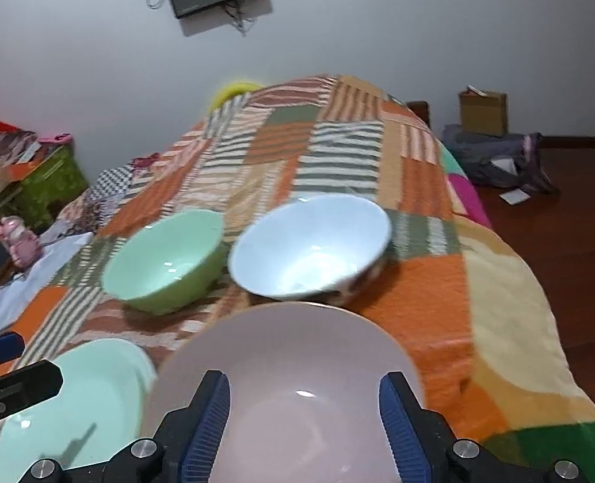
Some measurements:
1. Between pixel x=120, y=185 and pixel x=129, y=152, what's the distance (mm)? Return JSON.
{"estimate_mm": 757}
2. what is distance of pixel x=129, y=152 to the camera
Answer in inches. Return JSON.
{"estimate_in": 68.1}
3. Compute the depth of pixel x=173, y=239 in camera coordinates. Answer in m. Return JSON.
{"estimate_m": 0.405}
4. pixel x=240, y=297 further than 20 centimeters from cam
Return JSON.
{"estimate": true}
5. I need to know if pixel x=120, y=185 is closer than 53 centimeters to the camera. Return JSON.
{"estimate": false}
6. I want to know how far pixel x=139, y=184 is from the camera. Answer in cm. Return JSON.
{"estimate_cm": 78.8}
